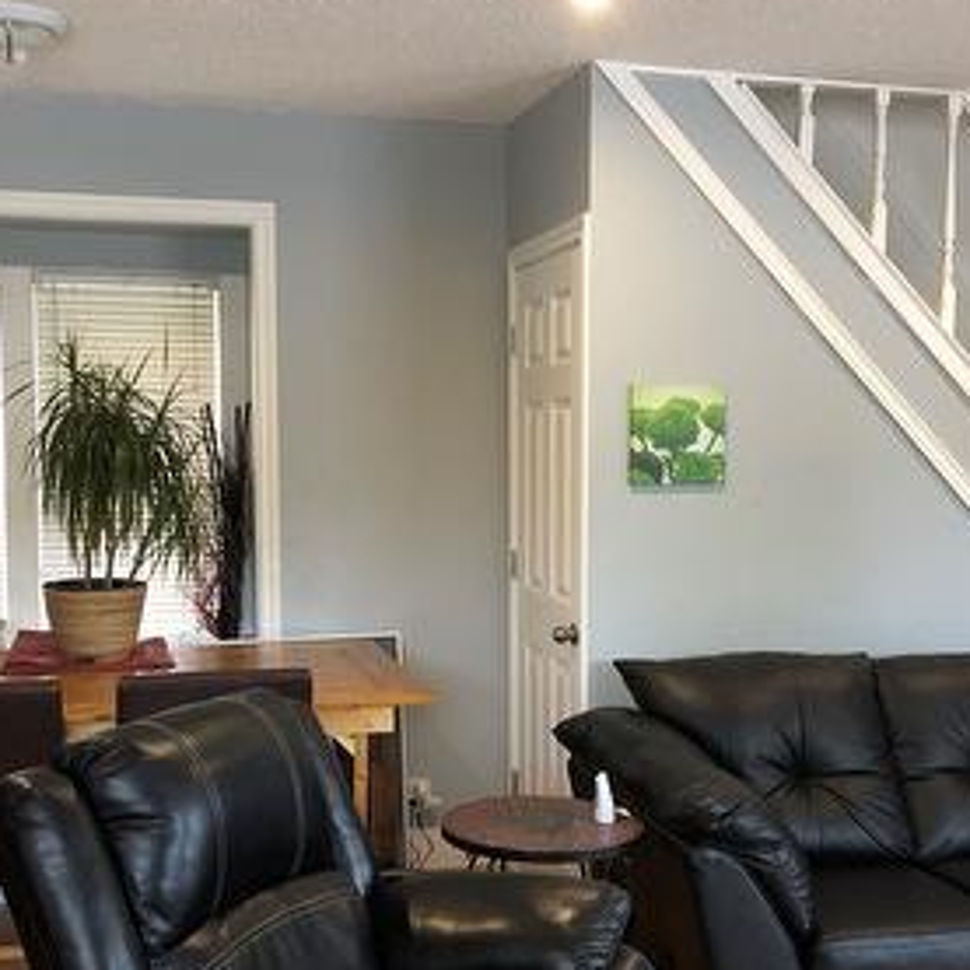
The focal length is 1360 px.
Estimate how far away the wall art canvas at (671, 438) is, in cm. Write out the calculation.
Edge pixels: (677, 386), (677, 490)
Physical size ≈ 29.5 cm
Size in the image = 490 - 386 = 104 px
Depth = focal length × physical size / size in the image = 1360 × 29.5 / 104 = 385.8 cm
